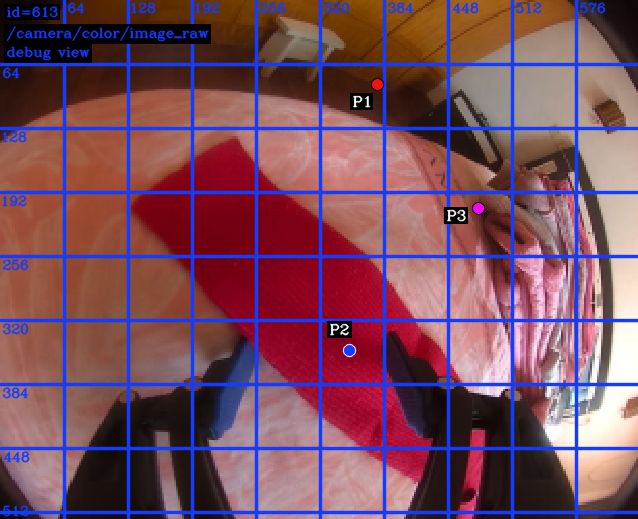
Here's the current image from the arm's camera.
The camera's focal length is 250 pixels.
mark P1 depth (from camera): 48.2 inches
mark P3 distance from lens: 14.6 inches
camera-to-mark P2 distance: 5.4 inches
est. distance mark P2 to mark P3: 15.7 inches
